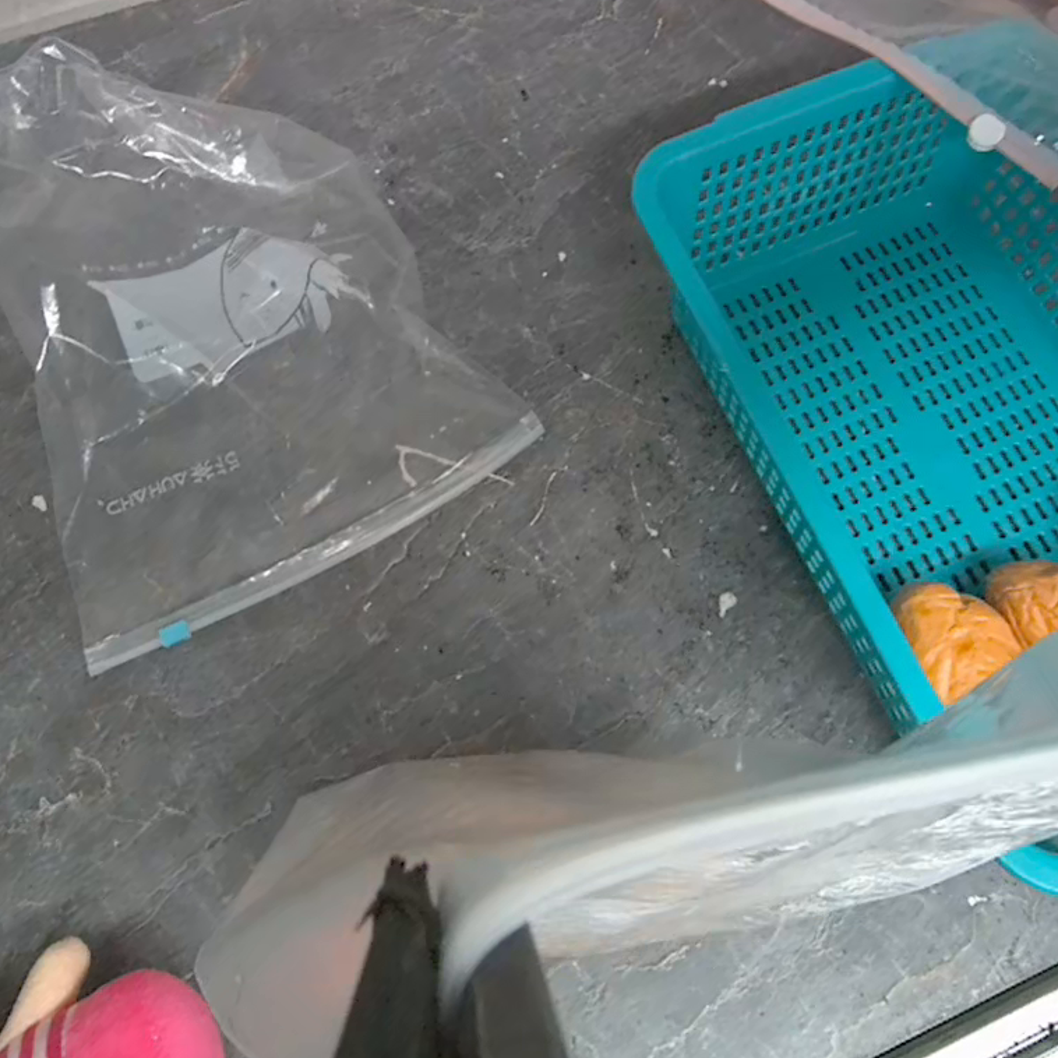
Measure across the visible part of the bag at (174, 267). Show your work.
True span ~ 32.4 cm
Opposite edges: (60, 41), (325, 567)
Span in pixels = sqrt((325 - 60)**2 + (567 - 41)**2) = 589 px
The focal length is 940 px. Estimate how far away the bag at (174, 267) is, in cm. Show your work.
Depth = focal length * true span / span in pixels = 940 * 32.4 / 589 = 51.7 cm
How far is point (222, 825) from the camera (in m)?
0.454
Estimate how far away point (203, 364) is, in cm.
54.6
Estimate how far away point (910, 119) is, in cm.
52.6
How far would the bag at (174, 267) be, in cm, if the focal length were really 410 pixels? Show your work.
Depth = focal length * true span / span in pixels = 410 * 32.4 / 589 = 22.6 cm
